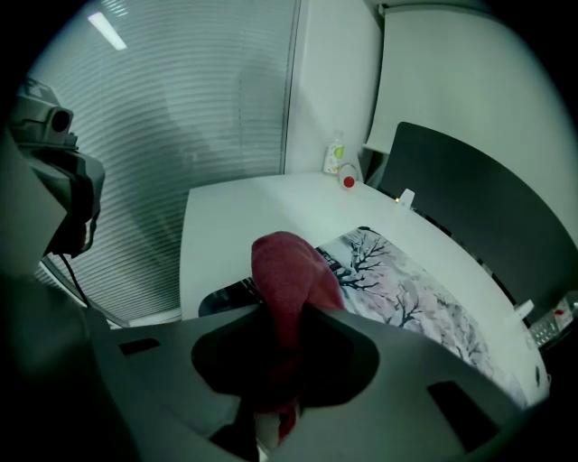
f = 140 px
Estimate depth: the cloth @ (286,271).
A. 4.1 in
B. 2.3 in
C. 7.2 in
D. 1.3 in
A
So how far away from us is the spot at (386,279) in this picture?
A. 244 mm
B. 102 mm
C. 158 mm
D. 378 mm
C
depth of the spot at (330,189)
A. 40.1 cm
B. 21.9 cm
A
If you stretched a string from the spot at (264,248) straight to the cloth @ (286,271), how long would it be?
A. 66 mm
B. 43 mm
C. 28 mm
C
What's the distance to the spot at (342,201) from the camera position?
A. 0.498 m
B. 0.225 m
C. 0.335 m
C
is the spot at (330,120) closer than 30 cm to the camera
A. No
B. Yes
A
